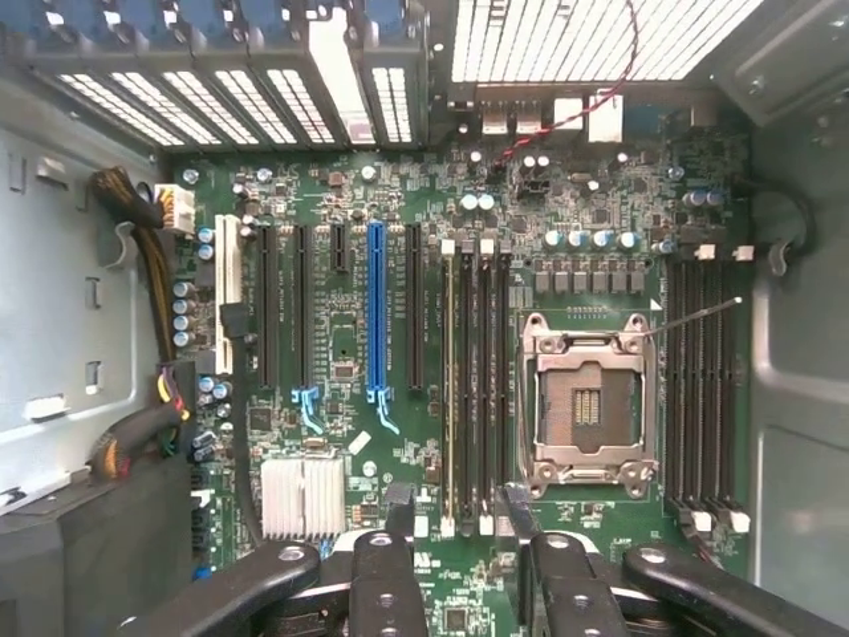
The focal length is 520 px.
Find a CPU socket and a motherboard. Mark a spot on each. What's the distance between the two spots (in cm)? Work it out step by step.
CPU socket: pixel (588, 390), depth ~ 28.9 cm
Motherboard: pixel (460, 305), depth ~ 28.9 cm
Offset across the image ~ 8.5 cm
Depth offset = 28.9 - 28.9 = 0.0 cm
Total distance = sqrt(offset across the image**2 + depth offset**2) = sqrt(8.5**2 + 0.0**2) = 8.5 cm
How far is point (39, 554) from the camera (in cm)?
17.4
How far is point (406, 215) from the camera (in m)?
0.291
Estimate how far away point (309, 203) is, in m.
0.292
